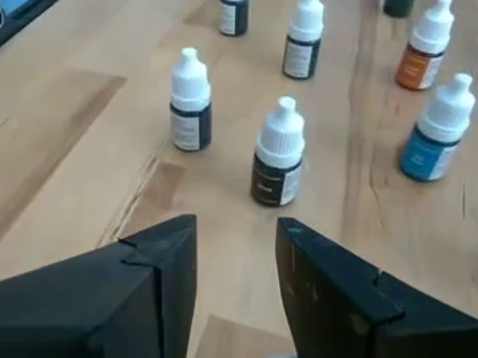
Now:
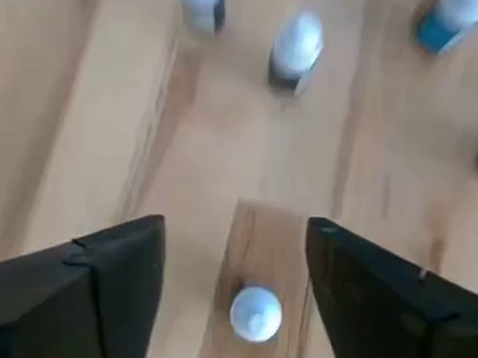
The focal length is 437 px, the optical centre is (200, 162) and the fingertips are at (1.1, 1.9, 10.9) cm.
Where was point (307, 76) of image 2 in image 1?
[293, 188]
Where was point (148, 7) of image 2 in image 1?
[139, 130]
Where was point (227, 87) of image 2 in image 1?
[208, 198]
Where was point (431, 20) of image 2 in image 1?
[414, 143]
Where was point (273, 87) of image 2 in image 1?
[256, 200]
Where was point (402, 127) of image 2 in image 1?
[402, 246]
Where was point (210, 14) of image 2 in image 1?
[196, 126]
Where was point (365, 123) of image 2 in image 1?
[359, 240]
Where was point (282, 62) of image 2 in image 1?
[263, 162]
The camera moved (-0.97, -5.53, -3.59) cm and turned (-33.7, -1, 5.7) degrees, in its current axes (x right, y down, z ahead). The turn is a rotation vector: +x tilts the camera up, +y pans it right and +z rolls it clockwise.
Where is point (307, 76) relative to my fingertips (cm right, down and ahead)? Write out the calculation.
Match in image 1: (293, 188)
Lens distortion: small
Corrected for the turn = (293, 188) rotated by (33.7, 1, -5.7) degrees = (305, -106)
Disparity in y = -106 - 76 = -182 px
Pixels from centre = -106 - 162 = -268 px
Depth = (focal length * move down - pixels from centre * move ahead) / disparity = (437 * (-5.53) - (-268) * (-3.59)) / (-182) = (-2416.61 - 962.12) / (-182) = -3378.73 / (-182) = 18.6 cm
Right of the camera = (x - centre x) * depth / focal length = (307 - 200) * 18.6 / 437 = 4.6 cm
Down from the camera = (y - centre y) * depth / focal length = (76 - 162) * 18.6 / 437 = -3.7 cm
Offset = (right, down, depth) - fingertips = (4.6, -3.7, 18.6) - (1.1, 1.9, 10.9) = (3.5, -5.6, 7.7) cm
Would the fingertips close on that exact spot? no
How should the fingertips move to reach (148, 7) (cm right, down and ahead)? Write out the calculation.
Match in image 1: (139, 130)
Lens distortion: small
Corrected for the turn = (139, 130) rotated by (33.7, 1, -5.7) degrees = (113, -168)
Disparity in y = -168 - 7 = -175 px
Pixels from centre = -168 - 162 = -330 px
Depth = (focal length * move down - pixels from centre * move ahead) / disparity = (437 * (-5.53) - (-330) * (-3.59)) / (-175) = (-2416.61 - 1184.7) / (-175) = -3601.31 / (-175) = 20.6 cm
Right of the camera = (x - centre x) * depth / focal length = (148 - 200) * 20.6 / 437 = -2.5 cm
Down from the camera = (y - centre y) * depth / focal length = (7 - 162) * 20.6 / 437 = -7.3 cm
Offset = (right, down, depth) - fingertips = (-2.5, -7.3, 20.6) - (1.1, 1.9, 10.9) = (-3.6, -9.2, 9.7) cm
Would the fingertips close on that exact spot? no
